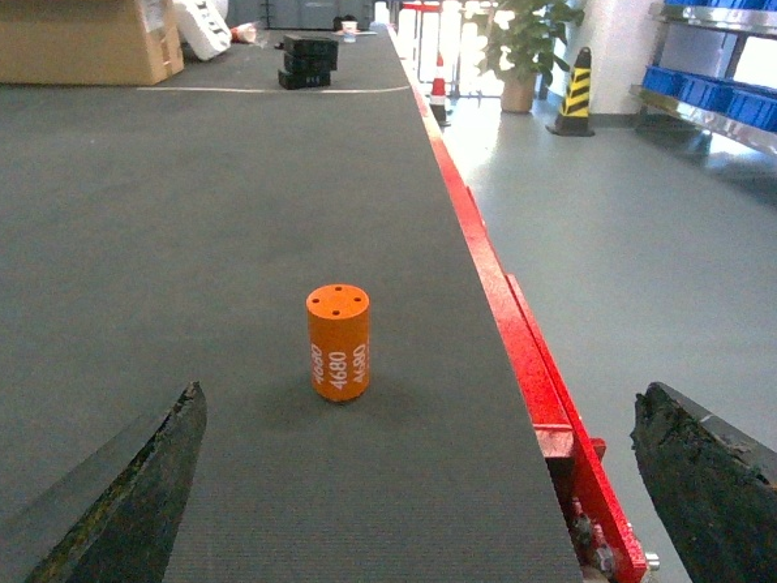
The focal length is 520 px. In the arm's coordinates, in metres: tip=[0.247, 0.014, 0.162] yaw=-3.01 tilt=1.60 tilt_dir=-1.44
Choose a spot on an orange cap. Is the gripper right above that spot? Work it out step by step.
Orange cap: pixel (338, 344)
Spot straight below the gripper: below the image
Gap right in the image ≈ -0.034 m
Gap up in the image ≈ 0.218 m
Image right, in the arm's axes = (cos(yaw), sin(yaw)) = (cos(-3.01), sin(-3.01)) = (-0.991, -0.131)
Image up, in the arm's axes = (-sin(yaw), cos(yaw)) = (0.131, -0.991)
Move = gap right × image right + gap up × image up = -0.034 × (-0.991, -0.131) + 0.218 × (0.131, -0.991) = (0.062, -0.212) m
Goal = tip + move = (0.247, 0.014) + (0.062, -0.212) = (0.309, -0.198) m
Distance to move = √(0.062² + (-0.212)²) = 0.221 m
Lined up (within 0.02 m)? 0.221 ≥ 0.02, so no
